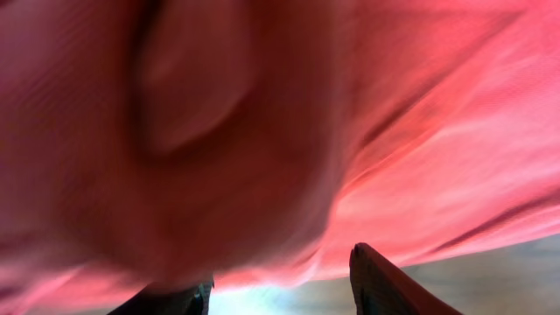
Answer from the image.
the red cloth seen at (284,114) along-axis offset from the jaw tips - 2.9cm
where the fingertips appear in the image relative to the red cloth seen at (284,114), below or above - below
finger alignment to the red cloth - right: 0.2cm, then up: 4.1cm
